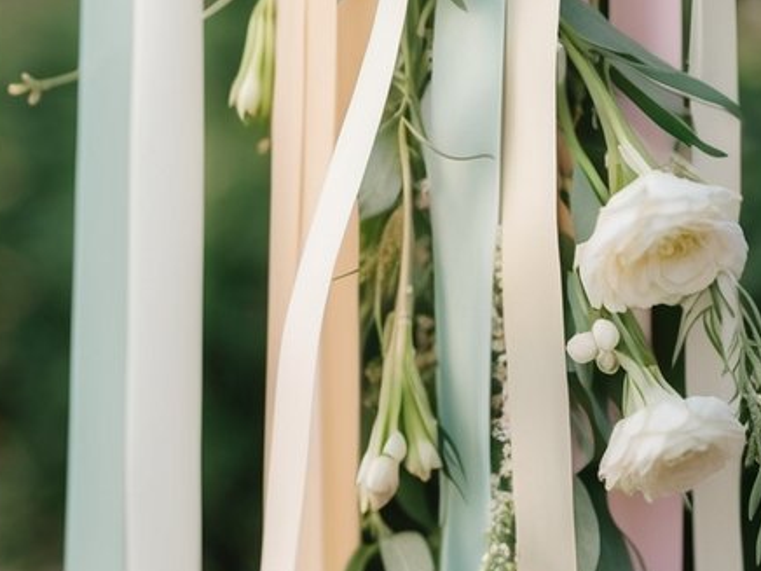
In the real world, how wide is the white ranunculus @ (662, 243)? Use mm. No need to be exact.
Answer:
58
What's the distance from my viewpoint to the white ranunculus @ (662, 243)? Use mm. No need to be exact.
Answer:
847
